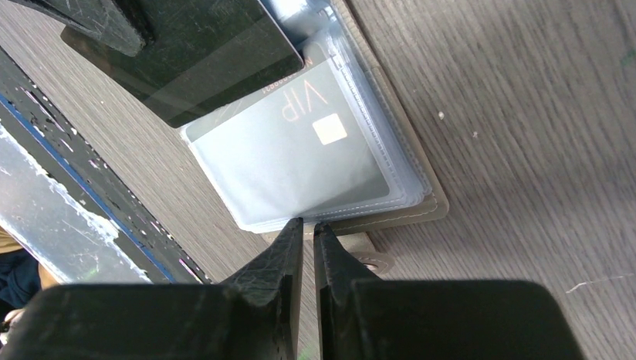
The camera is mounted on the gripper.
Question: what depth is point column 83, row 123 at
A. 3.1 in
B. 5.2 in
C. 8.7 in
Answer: C. 8.7 in

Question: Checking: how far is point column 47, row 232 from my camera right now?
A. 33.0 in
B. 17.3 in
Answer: B. 17.3 in

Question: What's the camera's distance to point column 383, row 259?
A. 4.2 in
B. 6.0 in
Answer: B. 6.0 in

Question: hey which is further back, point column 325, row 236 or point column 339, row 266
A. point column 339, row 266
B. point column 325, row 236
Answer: B. point column 325, row 236

